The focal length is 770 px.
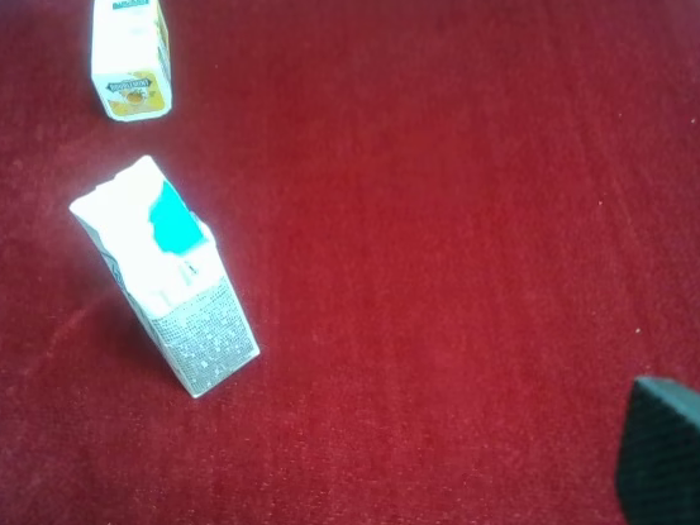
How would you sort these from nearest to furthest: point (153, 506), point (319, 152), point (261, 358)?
point (153, 506)
point (261, 358)
point (319, 152)

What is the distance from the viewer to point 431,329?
0.406m

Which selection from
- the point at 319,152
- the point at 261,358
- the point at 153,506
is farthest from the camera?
the point at 319,152

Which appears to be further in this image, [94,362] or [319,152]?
[319,152]

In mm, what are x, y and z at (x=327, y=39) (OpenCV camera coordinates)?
(-16, -155, 545)

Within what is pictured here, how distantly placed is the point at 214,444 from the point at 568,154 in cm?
26.4

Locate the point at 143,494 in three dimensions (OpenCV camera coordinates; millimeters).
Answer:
(-98, 111, 369)

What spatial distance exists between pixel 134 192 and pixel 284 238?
0.412 ft

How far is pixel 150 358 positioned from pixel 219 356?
0.171ft

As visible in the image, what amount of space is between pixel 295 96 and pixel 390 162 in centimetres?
8.7

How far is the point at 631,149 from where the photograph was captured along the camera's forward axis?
1.528ft

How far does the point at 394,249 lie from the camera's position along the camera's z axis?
43.6cm

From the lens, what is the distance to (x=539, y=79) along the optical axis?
19.94 inches

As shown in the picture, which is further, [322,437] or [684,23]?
[684,23]

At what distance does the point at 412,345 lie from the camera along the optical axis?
40.2cm

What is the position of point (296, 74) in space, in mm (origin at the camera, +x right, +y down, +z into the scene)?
(-36, -127, 527)

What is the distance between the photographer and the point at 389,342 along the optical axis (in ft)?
1.325

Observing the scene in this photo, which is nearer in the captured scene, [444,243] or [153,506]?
[153,506]

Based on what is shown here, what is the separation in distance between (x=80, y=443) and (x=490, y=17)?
38.3 cm

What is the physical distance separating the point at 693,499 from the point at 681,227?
365mm

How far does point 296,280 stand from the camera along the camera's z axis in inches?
16.92

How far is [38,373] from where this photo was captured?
1.340 feet

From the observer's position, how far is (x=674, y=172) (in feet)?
1.490
